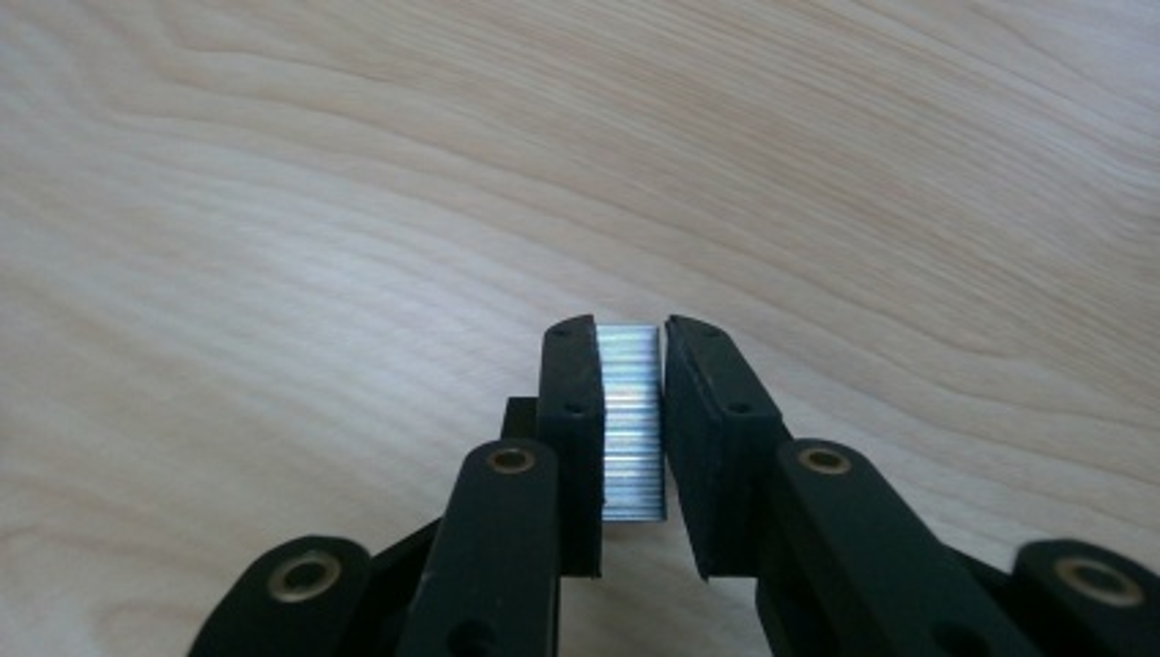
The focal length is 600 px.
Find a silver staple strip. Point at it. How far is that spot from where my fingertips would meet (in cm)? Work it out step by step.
Where the fingertips would meet: at (626, 362), depth ≈ 11.2 cm
Silver staple strip: at (630, 422), depth ≈ 9.9 cm
Forward = object depth - fingertip depth = 9.9 - 11.2 = -1.3 cm
Right of the fingertips ≈ 0.0 cm
Down from the fingertips ≈ 0.9 cm
Straight-line distance = √(forward² + right² + down²) = √((-1.3)² + 0.0² + 0.9²) = 1.6 cm
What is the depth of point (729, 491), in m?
0.08
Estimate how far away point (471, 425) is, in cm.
12.4
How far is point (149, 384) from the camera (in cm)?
12.9
